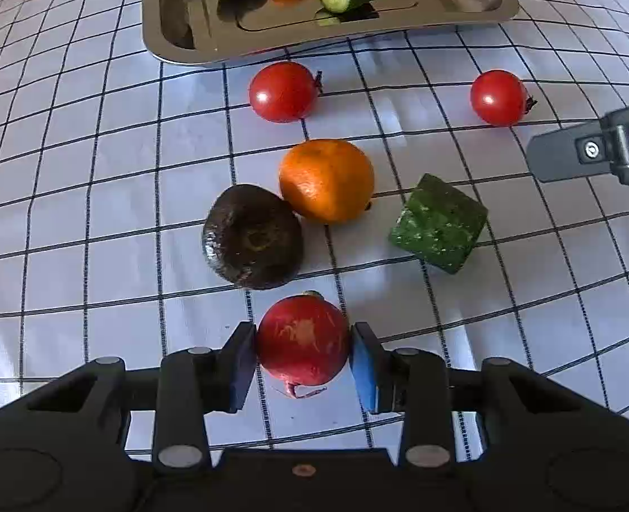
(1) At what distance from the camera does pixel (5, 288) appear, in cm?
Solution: Roughly 18.6 centimetres.
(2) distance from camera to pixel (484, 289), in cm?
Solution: Roughly 19.1 centimetres.
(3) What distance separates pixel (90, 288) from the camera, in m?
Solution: Roughly 0.188 metres.
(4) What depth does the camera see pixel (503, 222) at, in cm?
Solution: Roughly 20.4 centimetres.
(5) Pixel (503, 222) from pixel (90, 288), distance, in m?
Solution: Roughly 0.213 metres.
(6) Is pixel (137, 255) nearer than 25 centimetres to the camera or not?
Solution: Yes.
